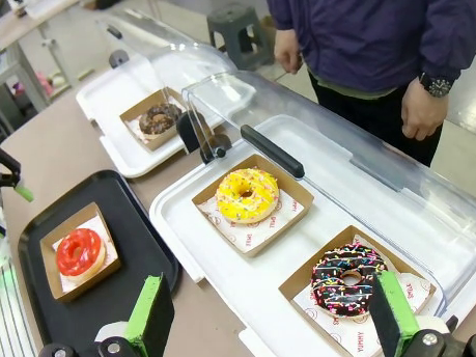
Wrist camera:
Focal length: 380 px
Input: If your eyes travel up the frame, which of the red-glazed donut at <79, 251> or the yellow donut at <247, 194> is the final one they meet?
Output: the yellow donut
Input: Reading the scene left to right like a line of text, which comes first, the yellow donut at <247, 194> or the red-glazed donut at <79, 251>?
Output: the red-glazed donut
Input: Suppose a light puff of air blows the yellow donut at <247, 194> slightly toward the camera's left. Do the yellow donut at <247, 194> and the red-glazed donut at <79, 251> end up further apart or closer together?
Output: closer together
